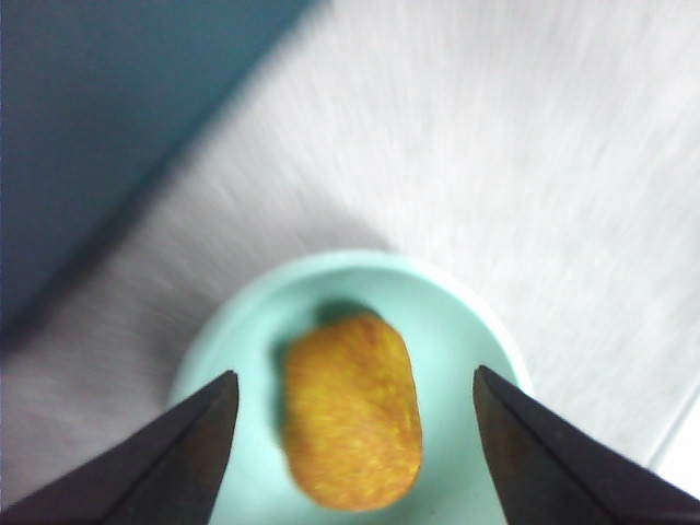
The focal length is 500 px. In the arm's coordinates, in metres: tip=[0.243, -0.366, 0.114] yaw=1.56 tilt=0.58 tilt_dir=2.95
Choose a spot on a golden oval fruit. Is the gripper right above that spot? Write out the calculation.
Golden oval fruit: at (352, 426)
Spot straight below the gripper: (343, 379)
Gap right in the picture ~ 0.003 m
Gap up in the picture ~ -0.015 m
Picture right, in the arm's axes = (cos(yaw), sin(yaw)) = (cos(1.56), sin(1.56)) = (0.011, 1.000)
Picture up, in the arm's axes = (-sin(yaw), cos(yaw)) = (-1.000, 0.011)
Move = gap right * picture right + gap up * picture up = 0.003 * (0.011, 1.000) + (-0.015) * (-1.000, 0.011) = (0.015, 0.003) m
New position = tip + move = (0.243, -0.366) + (0.015, 0.003) = (0.258, -0.363) m
Distance to move = sqrt(0.015**2 + 0.003**2) = 0.015 m
Lined up (within 0.02 m)? 0.015 < 0.02, so yes
